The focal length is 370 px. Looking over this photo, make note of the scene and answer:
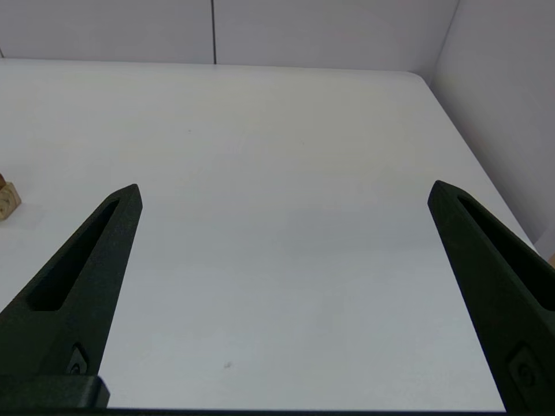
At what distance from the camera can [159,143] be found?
478mm

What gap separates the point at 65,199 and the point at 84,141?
0.12 metres

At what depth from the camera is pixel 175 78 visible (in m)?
0.63

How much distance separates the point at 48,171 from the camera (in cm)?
42.2

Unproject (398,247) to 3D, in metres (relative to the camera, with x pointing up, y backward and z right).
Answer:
(-0.038, -0.369, 0.115)

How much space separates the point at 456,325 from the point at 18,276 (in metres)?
0.37

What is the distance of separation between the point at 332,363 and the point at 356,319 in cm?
4.4

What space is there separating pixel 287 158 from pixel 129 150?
0.20 metres

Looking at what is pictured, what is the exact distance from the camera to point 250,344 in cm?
28.4

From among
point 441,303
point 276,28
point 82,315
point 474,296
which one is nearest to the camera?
point 82,315

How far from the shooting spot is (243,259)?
1.129ft

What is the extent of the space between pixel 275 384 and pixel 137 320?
0.12 meters

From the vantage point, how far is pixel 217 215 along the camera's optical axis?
385 millimetres

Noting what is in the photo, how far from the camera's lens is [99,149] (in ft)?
1.51

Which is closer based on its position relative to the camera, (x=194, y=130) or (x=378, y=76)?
(x=194, y=130)

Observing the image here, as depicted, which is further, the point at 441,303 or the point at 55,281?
the point at 441,303

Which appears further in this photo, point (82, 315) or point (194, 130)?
point (194, 130)

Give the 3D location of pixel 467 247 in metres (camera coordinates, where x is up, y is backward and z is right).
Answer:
(-0.010, -0.103, 0.050)

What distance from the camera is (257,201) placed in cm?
40.5

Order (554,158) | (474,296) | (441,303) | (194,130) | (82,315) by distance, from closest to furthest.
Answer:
(82,315), (474,296), (441,303), (554,158), (194,130)

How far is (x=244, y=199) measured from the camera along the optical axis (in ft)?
1.33

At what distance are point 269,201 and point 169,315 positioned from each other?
0.17 metres

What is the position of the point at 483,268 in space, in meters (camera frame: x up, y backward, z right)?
(-0.015, -0.096, 0.051)
